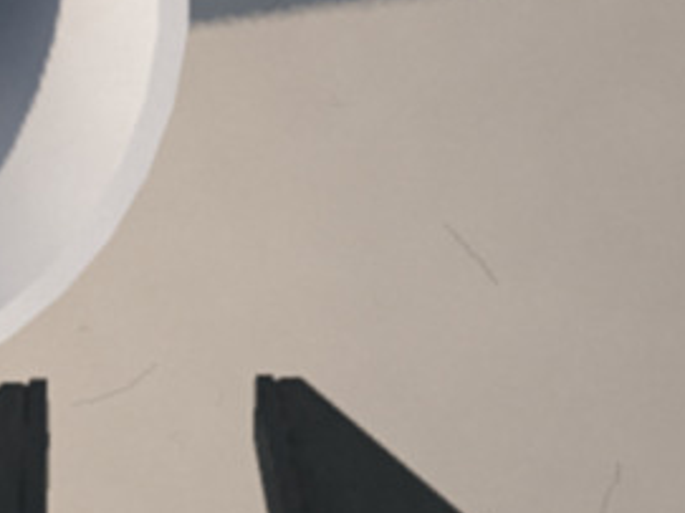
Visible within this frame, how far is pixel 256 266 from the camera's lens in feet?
0.882

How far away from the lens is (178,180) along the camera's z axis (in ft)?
0.851

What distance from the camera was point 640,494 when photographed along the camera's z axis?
0.304m

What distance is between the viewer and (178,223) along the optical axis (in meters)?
0.262

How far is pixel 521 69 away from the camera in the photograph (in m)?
0.266
